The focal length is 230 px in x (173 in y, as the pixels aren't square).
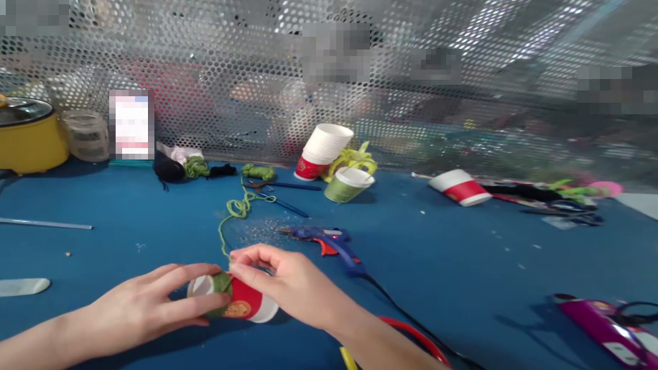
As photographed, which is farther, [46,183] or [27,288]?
[46,183]

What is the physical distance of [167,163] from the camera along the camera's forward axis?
1.210 feet

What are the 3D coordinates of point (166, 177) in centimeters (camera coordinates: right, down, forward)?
(-29.5, -2.8, 37.2)

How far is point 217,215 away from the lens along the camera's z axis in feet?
1.172

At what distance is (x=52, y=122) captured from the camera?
0.251m

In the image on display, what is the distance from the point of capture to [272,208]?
43.4 cm

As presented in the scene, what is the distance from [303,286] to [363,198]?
0.420 metres

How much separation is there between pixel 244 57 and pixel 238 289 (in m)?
0.457

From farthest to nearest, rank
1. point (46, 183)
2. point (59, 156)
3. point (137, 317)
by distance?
point (59, 156), point (46, 183), point (137, 317)

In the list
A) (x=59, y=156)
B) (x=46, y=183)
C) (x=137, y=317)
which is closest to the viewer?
(x=137, y=317)

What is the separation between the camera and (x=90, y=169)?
319 mm

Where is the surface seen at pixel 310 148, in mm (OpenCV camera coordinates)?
(-38, -102, 522)

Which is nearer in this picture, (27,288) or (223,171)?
(27,288)

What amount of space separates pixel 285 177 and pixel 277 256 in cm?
36.5

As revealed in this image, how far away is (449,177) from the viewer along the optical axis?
73.7cm

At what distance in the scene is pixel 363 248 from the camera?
1.435 ft

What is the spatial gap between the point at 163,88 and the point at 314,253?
18.60 inches

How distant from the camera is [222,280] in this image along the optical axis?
0.193m

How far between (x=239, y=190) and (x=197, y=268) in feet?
0.944

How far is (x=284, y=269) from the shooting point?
199mm

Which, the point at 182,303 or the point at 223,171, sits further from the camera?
the point at 223,171

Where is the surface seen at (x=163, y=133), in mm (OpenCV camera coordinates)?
(-340, -162, 428)

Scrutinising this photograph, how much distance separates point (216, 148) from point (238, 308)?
45.8 centimetres
